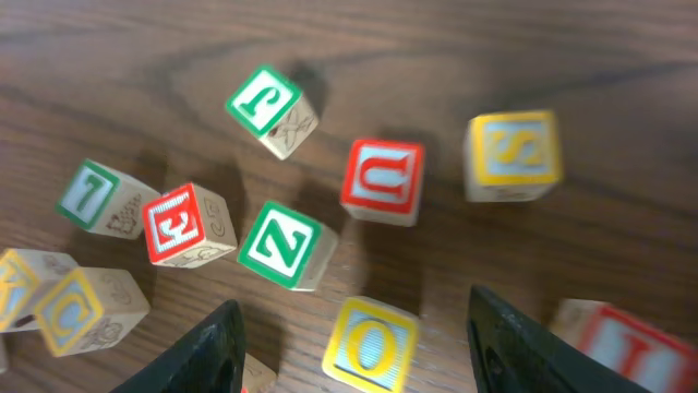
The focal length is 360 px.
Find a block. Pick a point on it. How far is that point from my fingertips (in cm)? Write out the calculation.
Where the fingertips would meet: at (344, 324), depth ~ 9.5 cm
Block: at (374, 338), depth ~ 13.0 cm
Forward = object depth - fingertip depth = 13.0 - 9.5 = 3.5 cm
Right of the fingertips ~ 1.1 cm
Down from the fingertips ~ 1.8 cm
Total distance = sqrt(forward**2 + right**2 + down**2) = sqrt(3.5**2 + 1.1**2 + 1.8**2) = 4.1 cm
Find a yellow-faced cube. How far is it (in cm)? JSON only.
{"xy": [93, 307], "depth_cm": 15.8}
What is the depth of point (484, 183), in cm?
13.8
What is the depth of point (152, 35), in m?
0.239
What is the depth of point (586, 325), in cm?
11.8
